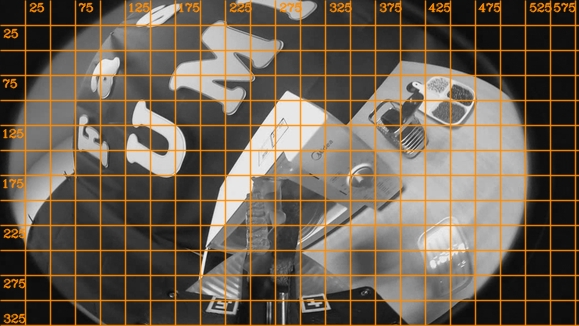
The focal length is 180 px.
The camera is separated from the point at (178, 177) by 60.6 cm.
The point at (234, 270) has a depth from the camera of 8.7 cm.
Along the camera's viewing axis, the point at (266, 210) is 11.2 cm out.
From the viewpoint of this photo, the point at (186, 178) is 61.5 cm away.
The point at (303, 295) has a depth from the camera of 6.5 cm.
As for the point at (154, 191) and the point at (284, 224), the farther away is the point at (154, 191).
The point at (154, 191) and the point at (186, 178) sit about 21.5 cm from each other.
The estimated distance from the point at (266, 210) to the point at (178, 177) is 65.9 cm.
